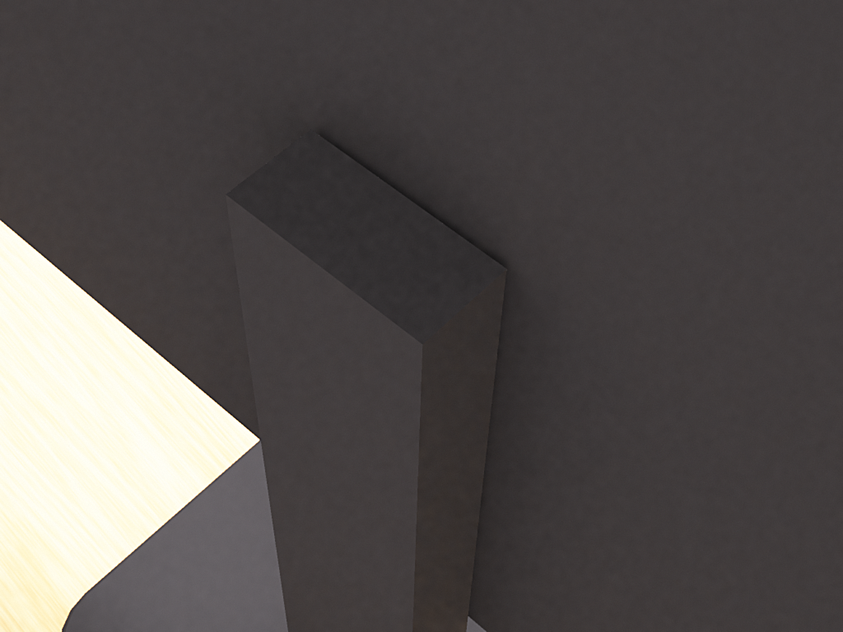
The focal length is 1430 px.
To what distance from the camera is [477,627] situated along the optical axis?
0.528 m

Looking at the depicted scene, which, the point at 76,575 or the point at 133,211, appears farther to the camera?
the point at 76,575

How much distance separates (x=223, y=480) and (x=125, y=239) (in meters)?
0.156

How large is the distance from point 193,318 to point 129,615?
0.149 metres

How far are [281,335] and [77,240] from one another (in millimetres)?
168

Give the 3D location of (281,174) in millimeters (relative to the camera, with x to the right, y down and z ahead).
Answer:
(-29, -30, 298)

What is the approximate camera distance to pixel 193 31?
0.319 metres

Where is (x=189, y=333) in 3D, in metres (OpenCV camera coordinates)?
(-0.072, 0.006, 0.446)

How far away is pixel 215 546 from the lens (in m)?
0.545

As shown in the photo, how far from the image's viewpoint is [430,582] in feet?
1.223

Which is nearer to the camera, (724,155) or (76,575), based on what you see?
(724,155)

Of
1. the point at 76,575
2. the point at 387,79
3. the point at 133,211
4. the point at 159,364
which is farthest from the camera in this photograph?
the point at 159,364

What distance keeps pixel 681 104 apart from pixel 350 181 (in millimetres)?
94

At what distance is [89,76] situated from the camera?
0.376 m

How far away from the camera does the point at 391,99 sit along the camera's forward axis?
0.279 m

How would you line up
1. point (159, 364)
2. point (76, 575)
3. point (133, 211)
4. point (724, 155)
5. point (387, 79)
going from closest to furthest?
point (724, 155) < point (387, 79) < point (133, 211) < point (76, 575) < point (159, 364)

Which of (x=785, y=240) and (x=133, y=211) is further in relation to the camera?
(x=133, y=211)

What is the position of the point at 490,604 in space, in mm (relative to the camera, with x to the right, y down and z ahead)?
(20, 83, 409)

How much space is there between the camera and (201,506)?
0.555m

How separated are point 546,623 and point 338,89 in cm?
17.1

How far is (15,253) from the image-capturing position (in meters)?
0.637

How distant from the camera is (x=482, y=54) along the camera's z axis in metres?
0.249

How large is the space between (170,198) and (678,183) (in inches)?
7.50
